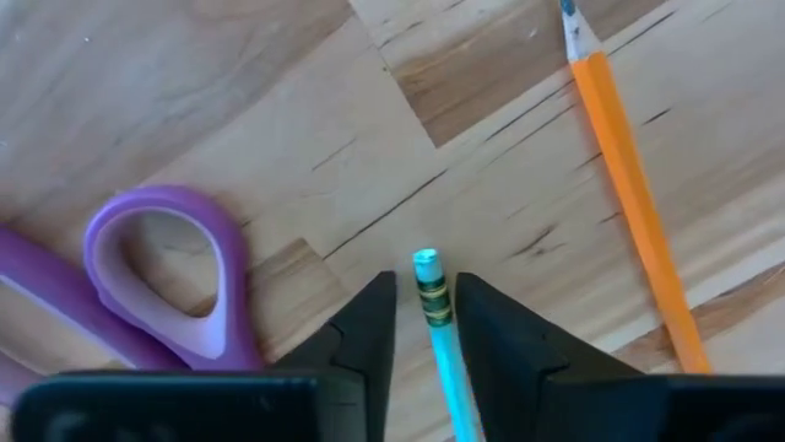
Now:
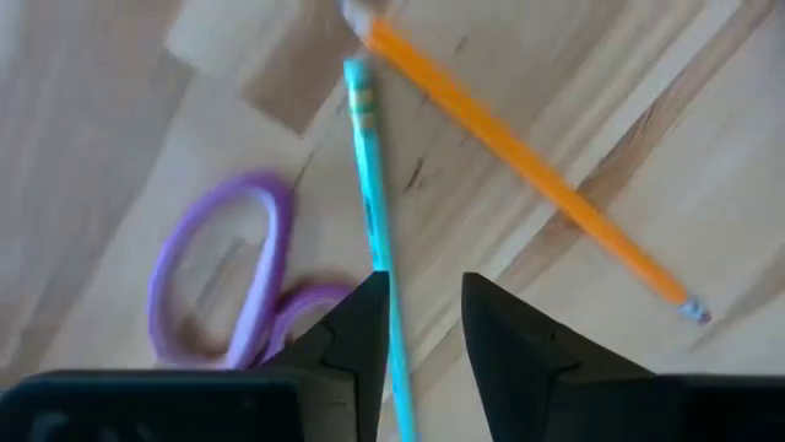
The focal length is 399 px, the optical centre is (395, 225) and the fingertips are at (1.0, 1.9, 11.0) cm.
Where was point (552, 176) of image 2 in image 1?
[676, 286]
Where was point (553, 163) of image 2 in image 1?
[683, 273]
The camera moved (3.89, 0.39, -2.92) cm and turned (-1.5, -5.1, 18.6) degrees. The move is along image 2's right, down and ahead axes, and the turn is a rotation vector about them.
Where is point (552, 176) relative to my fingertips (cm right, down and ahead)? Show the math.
Match in image 1: (676, 286)
Lens distortion: small
Without the rotation = (676, 286) rotated by (1.5, 5.1, -18.6) degrees = (736, 174)
Parallax in x = 736 − 552 = 184 px
Pixels from centre = 736 − 395 = 341 px
Depth = (focal length × move right − pixels from centre × move ahead) ÷ parallax = (399 × 3.89 − 341 × (-2.92)) ÷ 184 = (1552.11 − (-995.72)) ÷ 184 = 2547.83 ÷ 184 = 13.8 cm
Right of the camera = (x − centre x) × depth ÷ focal length = (552 − 395) × 13.8 ÷ 399 = 5.4 cm
Down from the camera = (y − centre y) × depth ÷ focal length = (176 − 225) × 13.8 ÷ 399 = -1.7 cm
Offset = (right, down, depth) − fingertips = (5.4, -1.7, 13.8) − (1.0, 1.9, 11.0) = (4.4, -3.6, 2.8) cm
Is that point where the fingertips would close? no
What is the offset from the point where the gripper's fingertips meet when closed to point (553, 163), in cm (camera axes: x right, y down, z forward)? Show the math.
Match in image 1: (683, 273)
Lens distortion: small
Without the rotation = (683, 273) rotated by (1.5, 5.1, -18.6) degrees = (739, 159)
Parallax in x = 739 − 553 = 186 px
Pixels from centre = 739 − 395 = 344 px
Depth = (focal length × move right − pixels from centre × move ahead) ÷ parallax = (399 × 3.89 − 344 × (-2.92)) ÷ 186 = (1552.11 − (-1004.48)) ÷ 186 = 2556.59 ÷ 186 = 13.7 cm
Right of the camera = (x − centre x) × depth ÷ focal length = (553 − 395) × 13.7 ÷ 399 = 5.4 cm
Down from the camera = (y − centre y) × depth ÷ focal length = (163 − 225) × 13.7 ÷ 399 = -2.1 cm
Offset = (right, down, depth) − fingertips = (5.4, -2.1, 13.7) − (1.0, 1.9, 11.0) = (4.4, -4.0, 2.7) cm
Is that point where the fingertips would close? no
